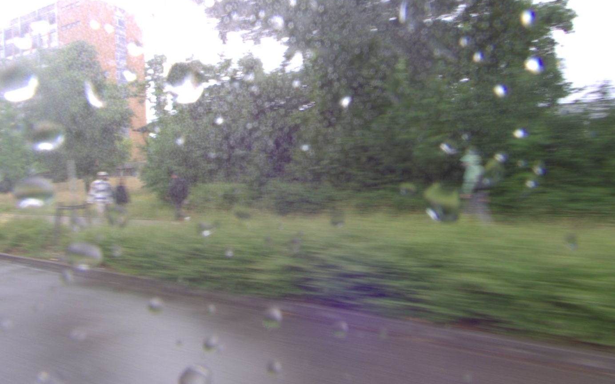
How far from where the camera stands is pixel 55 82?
8.78 metres

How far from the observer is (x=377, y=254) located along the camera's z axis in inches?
195

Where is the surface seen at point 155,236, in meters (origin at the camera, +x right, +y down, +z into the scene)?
(-2.69, 0.76, 7.57)

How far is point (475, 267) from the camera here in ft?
14.1

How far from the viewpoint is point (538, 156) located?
985 cm

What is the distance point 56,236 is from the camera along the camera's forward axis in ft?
31.3

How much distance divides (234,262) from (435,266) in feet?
8.71

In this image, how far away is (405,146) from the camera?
1216 centimetres

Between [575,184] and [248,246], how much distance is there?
7.70m

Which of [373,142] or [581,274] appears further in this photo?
[373,142]

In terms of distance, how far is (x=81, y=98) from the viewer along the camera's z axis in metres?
8.91

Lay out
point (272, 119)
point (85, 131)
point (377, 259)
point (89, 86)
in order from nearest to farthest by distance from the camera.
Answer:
1. point (377, 259)
2. point (85, 131)
3. point (89, 86)
4. point (272, 119)

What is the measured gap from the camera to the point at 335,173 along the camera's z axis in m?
12.6

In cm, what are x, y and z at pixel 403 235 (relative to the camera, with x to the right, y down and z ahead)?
(114, 50, 526)

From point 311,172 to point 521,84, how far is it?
20.3 ft

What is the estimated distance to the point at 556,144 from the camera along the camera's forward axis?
1062cm

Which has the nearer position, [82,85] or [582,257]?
[582,257]

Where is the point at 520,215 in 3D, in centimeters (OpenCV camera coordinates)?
(474, 52, 1001)

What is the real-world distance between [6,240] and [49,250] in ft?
4.80

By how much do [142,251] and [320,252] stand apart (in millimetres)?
3506

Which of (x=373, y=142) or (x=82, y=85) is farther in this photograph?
(x=373, y=142)

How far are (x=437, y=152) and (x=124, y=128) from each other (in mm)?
29865

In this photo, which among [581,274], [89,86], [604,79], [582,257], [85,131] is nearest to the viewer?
[581,274]
